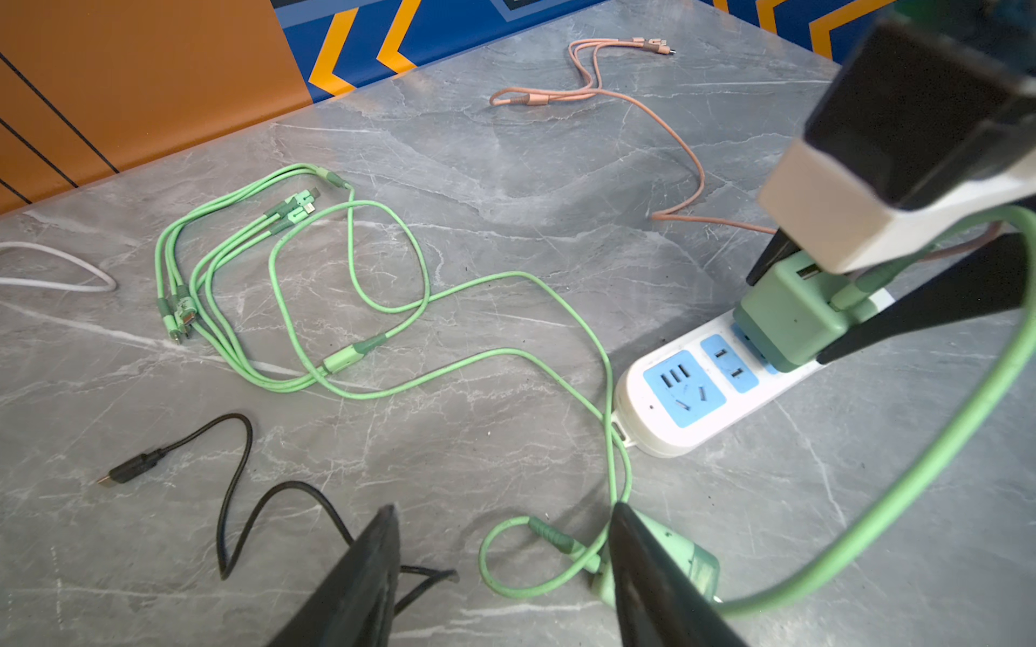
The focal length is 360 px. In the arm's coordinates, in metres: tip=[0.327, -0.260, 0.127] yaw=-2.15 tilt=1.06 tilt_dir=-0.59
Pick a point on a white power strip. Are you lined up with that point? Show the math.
White power strip: pixel (699, 383)
Where the gripper would land if lowered vertically: (504, 548)
Gap right in the picture ≈ 0.110 m
Gap up in the picture ≈ 0.073 m
Picture right, in the arm's axes = (cos(yaw), sin(yaw)) = (cos(-2.15), sin(-2.15)) = (-0.547, -0.837)
Picture up, in the arm's axes = (-sin(yaw), cos(yaw)) = (0.837, -0.547)
Move = gap right × picture right + gap up × picture up = 0.110 × (-0.547, -0.837) + 0.073 × (0.837, -0.547) = (0.001, -0.132) m
Goal = tip + move = (0.327, -0.260) + (0.001, -0.132) = (0.328, -0.392) m
Distance to move = √(0.001² + (-0.132)²) = 0.132 m
Lined up (within 0.02 m)? 0.132 ≥ 0.02, so no
